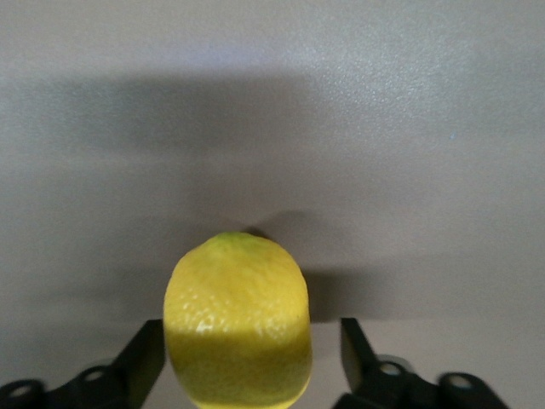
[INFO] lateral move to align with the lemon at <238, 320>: 3 mm left.
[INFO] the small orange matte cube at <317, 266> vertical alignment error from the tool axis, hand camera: Not in the image.
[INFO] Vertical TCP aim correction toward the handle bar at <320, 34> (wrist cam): Handle bar not found.
